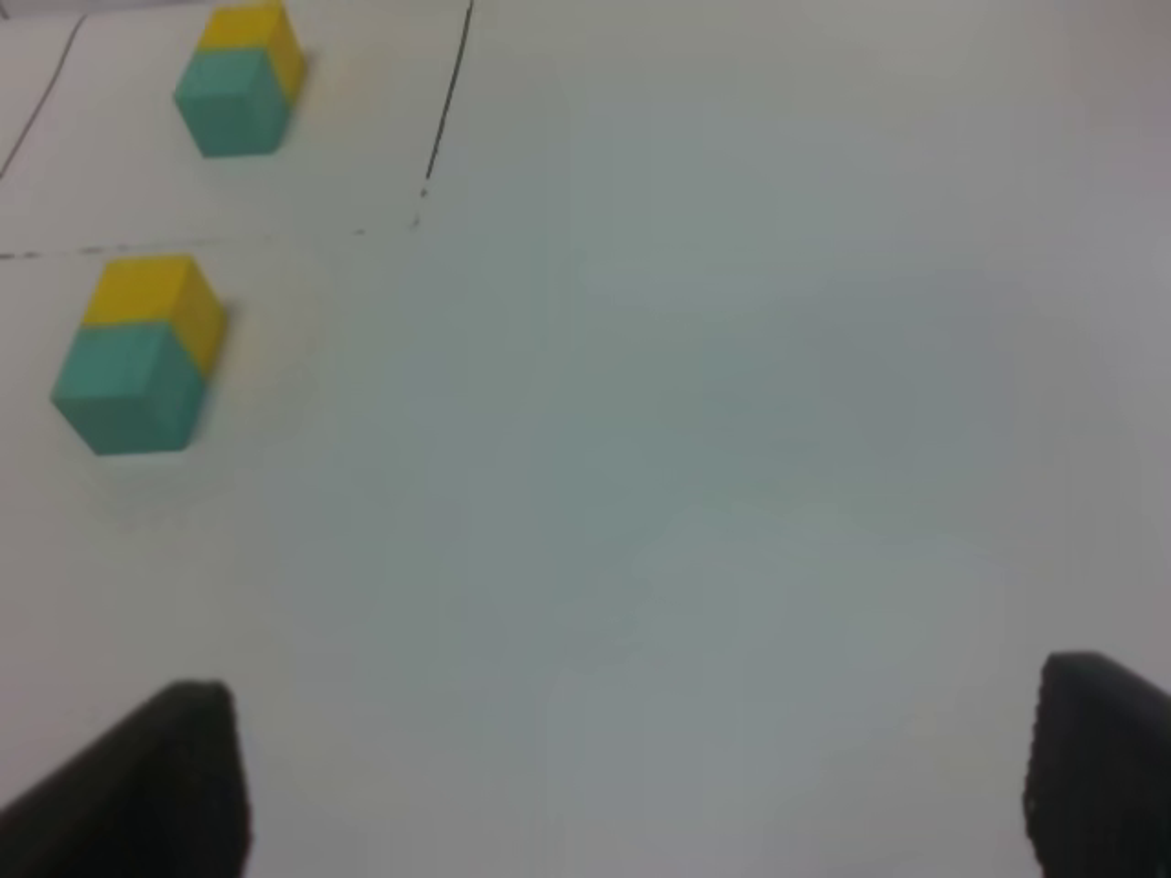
Before I pick it up, is the teal cube seen at (229, 96) wider than 0.04 metres?
Yep.
Which is more close to camera, the yellow cube seen at (152, 288) or the teal cube seen at (229, 96)?
yellow cube
